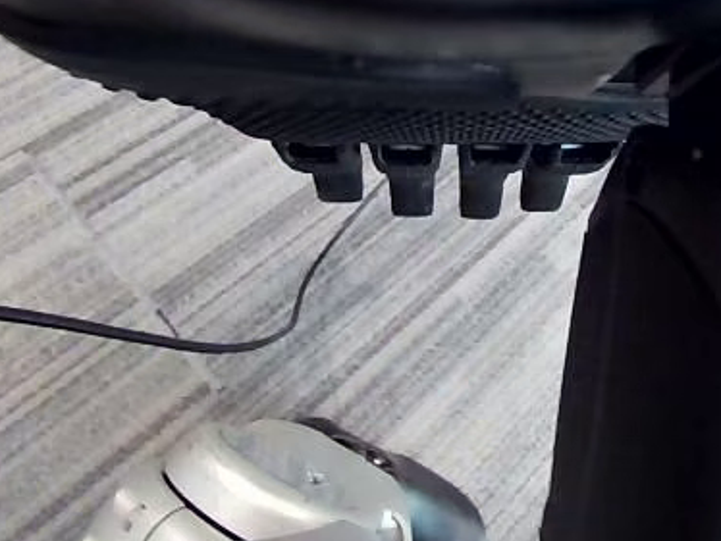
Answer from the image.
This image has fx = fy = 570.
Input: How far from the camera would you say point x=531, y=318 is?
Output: The camera is 22.2 inches from point x=531, y=318.
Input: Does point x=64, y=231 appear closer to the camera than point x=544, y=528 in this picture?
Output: Nope.
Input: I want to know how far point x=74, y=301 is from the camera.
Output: 22.3 inches from the camera.
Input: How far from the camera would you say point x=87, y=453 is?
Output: 21.1 inches, roughly.
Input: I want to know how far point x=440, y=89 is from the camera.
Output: I'd estimate 2.4 inches.
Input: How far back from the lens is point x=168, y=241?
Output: It's about 22.8 inches away.
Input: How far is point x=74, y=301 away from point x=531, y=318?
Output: Approximately 16.5 inches.
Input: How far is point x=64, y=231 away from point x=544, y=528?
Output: 23.1 inches
